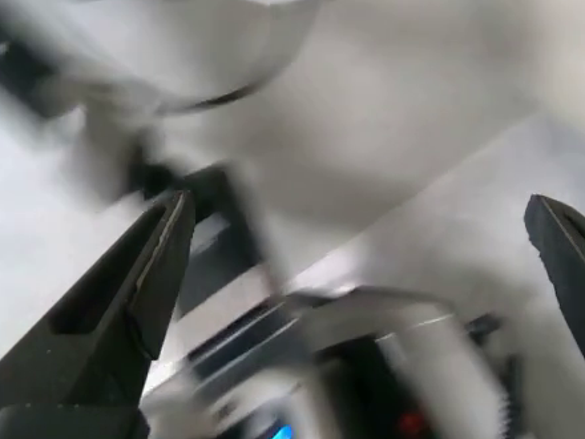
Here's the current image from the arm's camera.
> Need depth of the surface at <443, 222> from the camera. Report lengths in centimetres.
94.6 centimetres.
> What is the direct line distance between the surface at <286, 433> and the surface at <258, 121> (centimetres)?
51.1 centimetres.
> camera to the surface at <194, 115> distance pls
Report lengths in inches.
28.5 inches.
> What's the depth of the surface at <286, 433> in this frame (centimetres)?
41.4 centimetres.
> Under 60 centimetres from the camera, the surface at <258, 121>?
No.
